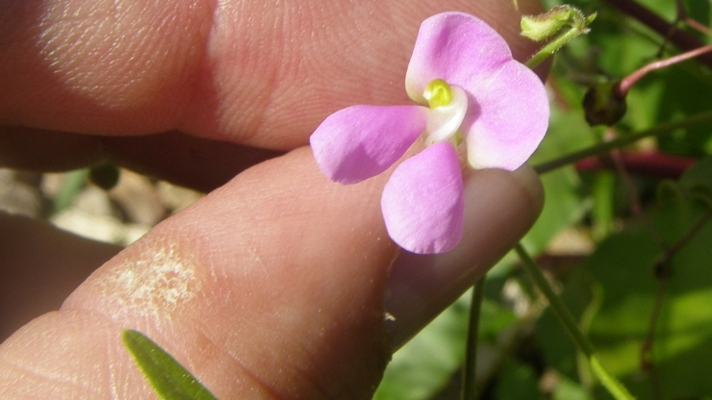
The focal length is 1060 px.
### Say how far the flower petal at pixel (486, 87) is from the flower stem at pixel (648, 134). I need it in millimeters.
26mm.

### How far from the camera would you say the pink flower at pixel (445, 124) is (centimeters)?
8.3cm.

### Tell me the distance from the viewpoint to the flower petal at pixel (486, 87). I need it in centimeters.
8.0cm.

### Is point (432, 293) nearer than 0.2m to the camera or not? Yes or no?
Yes.

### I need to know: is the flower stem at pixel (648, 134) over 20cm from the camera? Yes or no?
No.

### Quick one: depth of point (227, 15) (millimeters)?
107mm.

